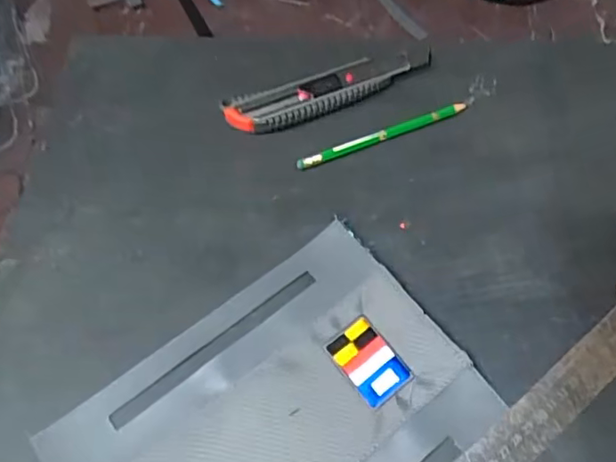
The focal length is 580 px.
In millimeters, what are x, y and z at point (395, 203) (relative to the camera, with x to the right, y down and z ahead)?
(63, -20, 408)

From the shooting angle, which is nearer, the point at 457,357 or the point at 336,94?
the point at 457,357

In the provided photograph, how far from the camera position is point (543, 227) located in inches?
15.18

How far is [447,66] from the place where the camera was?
0.460 meters

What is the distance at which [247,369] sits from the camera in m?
0.357

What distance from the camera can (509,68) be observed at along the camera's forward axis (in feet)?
1.498

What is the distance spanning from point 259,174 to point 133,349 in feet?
0.485

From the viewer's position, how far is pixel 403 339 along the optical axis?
349mm

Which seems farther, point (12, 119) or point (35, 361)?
point (12, 119)

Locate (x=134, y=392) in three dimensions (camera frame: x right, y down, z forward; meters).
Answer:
(-0.101, 0.095, 0.360)

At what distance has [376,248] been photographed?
0.389 m

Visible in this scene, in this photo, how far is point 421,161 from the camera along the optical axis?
0.424 meters

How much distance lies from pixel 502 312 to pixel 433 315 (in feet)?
0.145

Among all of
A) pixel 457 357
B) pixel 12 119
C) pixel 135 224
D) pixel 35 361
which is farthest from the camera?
pixel 12 119

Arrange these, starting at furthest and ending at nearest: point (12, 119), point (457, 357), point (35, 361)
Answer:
point (12, 119) > point (35, 361) > point (457, 357)

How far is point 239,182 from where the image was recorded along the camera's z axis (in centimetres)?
43.4

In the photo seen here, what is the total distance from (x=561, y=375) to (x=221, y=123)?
0.984 ft

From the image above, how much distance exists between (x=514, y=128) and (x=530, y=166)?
0.112ft

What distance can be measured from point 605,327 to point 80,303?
338 mm

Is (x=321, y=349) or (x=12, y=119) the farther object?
(x=12, y=119)

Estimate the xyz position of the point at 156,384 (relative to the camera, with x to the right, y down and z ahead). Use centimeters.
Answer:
(-8.9, 9.1, 36.0)

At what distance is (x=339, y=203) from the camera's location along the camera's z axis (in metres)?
0.408

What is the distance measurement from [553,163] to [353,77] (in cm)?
16.7
